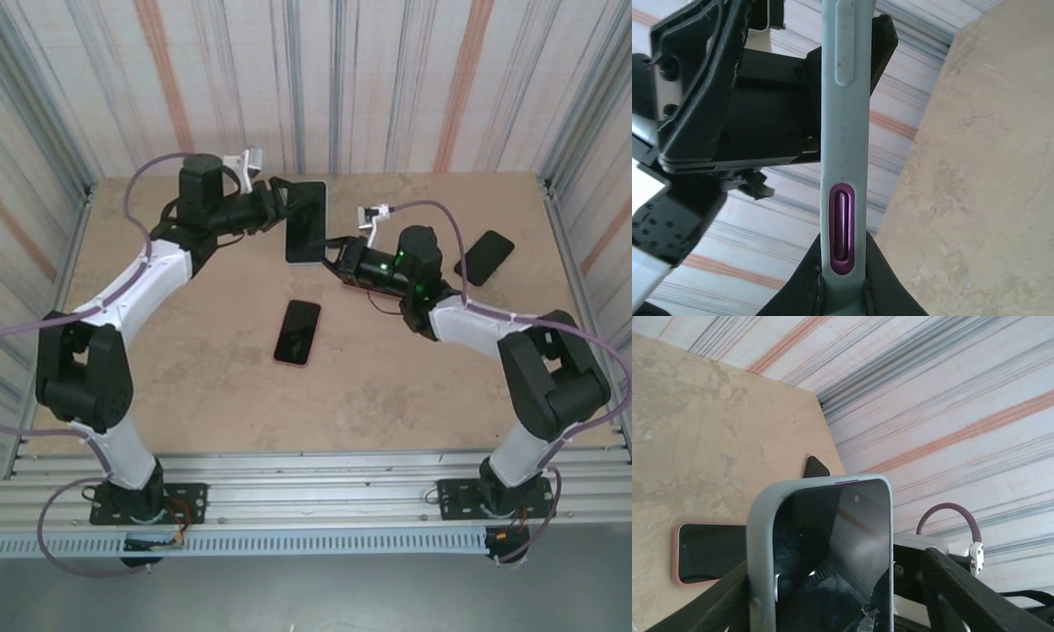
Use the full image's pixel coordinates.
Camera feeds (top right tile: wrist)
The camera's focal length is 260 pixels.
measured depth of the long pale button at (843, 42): 6 cm
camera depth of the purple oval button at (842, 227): 7 cm
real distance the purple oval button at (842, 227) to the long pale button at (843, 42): 4 cm
